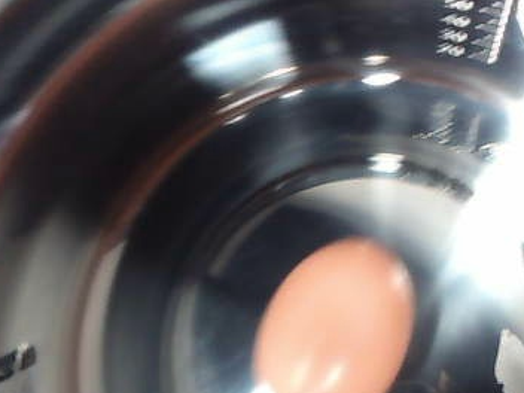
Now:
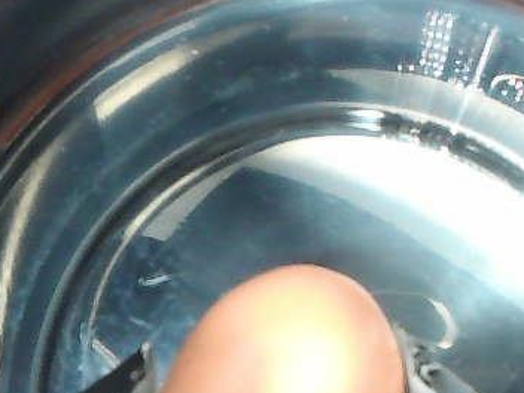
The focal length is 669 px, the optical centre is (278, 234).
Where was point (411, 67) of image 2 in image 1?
[426, 135]
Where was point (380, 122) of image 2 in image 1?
[399, 168]
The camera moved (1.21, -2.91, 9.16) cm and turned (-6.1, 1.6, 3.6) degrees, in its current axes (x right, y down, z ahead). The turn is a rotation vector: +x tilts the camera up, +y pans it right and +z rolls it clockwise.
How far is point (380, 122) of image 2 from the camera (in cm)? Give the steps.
In image 1: (399, 168)
Lens distortion: small
Corrected for the turn = (399, 168) rotated by (6.1, -1.6, -3.6) degrees = (375, 89)
Parallax in y = 89 - 122 = -33 px
Pixels from centre = 89 - 234 = -145 px
Depth = (focal length * move down - pixels from centre * move ahead) / parallax = (669 * (-2.91) - (-145) * 9.16) / (-33) = (-1946.79 - (-1328.2)) / (-33) = -618.59 / (-33) = 18.7 cm
